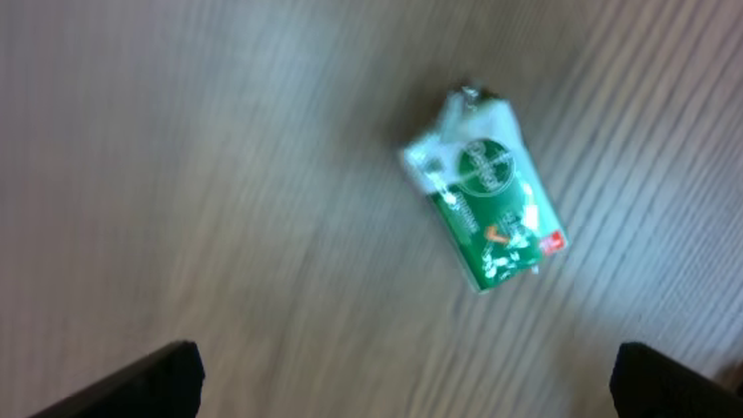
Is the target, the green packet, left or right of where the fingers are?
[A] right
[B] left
A
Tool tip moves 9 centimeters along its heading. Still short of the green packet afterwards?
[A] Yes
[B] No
A
